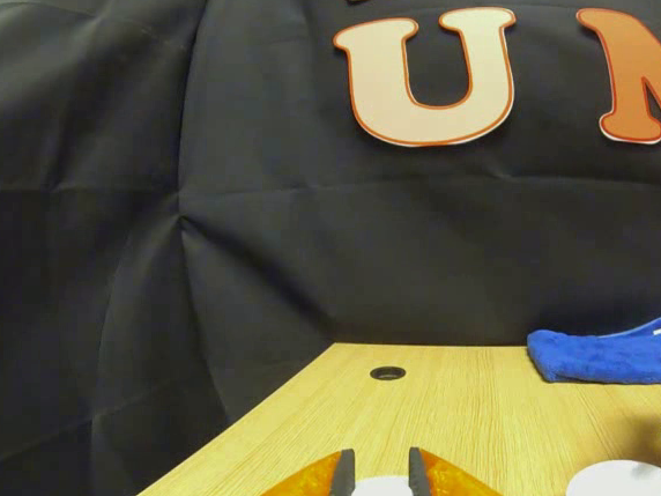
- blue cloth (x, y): (604, 353)
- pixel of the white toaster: not in this picture
